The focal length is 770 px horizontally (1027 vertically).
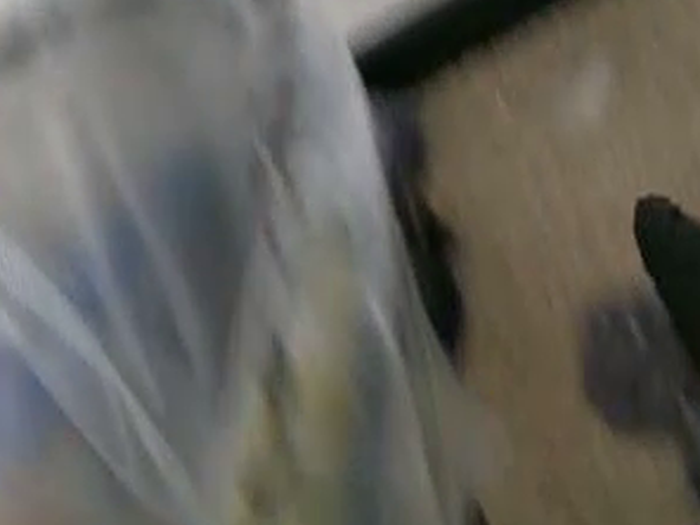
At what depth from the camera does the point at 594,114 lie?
43.0cm

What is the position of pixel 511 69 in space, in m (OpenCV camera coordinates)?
(0.093, -0.086, 0.468)

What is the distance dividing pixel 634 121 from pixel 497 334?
11.0cm

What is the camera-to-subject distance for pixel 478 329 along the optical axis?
0.406 m

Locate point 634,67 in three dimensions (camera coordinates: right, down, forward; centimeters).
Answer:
(14.9, -7.8, 43.2)

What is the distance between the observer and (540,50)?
0.465m

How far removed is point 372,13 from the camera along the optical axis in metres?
0.492

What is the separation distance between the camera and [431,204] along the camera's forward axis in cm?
45.2

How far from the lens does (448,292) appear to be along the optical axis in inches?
16.69

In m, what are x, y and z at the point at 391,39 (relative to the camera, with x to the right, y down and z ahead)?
(0.025, -0.108, 0.502)

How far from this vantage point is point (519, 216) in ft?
1.386

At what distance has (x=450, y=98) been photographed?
479mm

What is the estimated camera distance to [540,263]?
15.95 inches
